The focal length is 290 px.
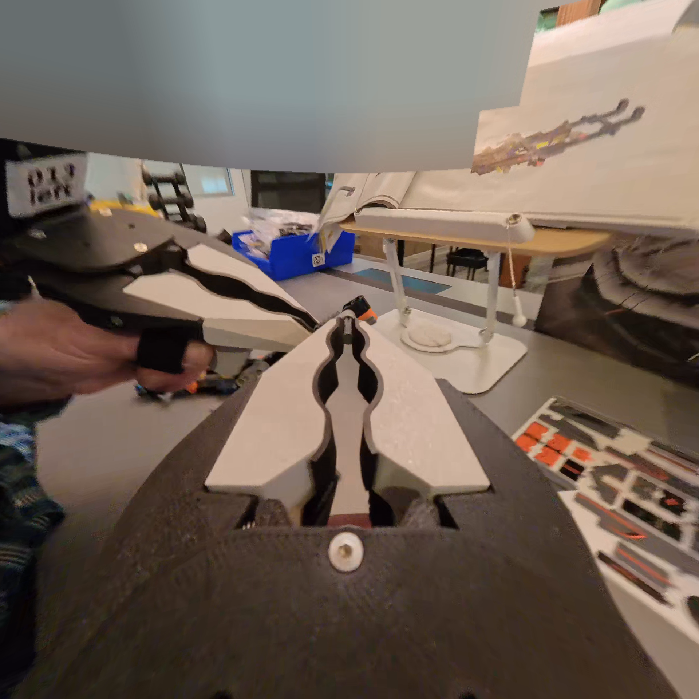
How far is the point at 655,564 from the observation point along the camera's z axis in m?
0.182

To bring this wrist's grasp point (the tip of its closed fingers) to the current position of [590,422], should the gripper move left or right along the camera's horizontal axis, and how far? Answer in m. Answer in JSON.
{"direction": "right", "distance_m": 0.234}

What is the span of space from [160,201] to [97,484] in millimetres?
1264

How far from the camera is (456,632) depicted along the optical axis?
0.135 feet

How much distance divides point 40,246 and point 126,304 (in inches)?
2.02

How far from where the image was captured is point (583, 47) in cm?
30.0

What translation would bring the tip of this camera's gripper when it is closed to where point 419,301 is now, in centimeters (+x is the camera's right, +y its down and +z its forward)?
(13.9, -8.2, 43.4)

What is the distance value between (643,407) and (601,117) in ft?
0.920

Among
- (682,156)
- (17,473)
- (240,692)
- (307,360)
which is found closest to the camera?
(240,692)

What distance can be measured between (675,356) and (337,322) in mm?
425

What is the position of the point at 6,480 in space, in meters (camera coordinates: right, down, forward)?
(-0.208, 0.079, 0.177)

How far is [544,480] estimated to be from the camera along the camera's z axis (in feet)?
0.213

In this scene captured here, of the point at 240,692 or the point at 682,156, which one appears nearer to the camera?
the point at 240,692

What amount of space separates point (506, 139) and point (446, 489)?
37.8cm

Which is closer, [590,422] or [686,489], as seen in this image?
[686,489]

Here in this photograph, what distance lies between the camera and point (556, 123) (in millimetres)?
282

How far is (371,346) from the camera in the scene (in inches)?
4.38

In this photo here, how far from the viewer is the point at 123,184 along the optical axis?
3.906 meters

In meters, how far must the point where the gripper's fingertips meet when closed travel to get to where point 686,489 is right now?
0.291

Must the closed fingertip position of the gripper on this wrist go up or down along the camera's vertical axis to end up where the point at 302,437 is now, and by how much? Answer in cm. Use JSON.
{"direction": "down", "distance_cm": 3.7}

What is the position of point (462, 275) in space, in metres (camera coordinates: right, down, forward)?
(1.107, -0.722, 2.873)

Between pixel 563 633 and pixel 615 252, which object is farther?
pixel 615 252

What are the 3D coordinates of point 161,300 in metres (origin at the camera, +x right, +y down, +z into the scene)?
(-0.092, -0.024, 0.144)

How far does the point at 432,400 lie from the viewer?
0.282 feet

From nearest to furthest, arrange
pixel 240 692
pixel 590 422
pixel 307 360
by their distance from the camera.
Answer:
1. pixel 240 692
2. pixel 307 360
3. pixel 590 422

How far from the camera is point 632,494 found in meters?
0.221

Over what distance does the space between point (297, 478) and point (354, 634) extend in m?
0.030
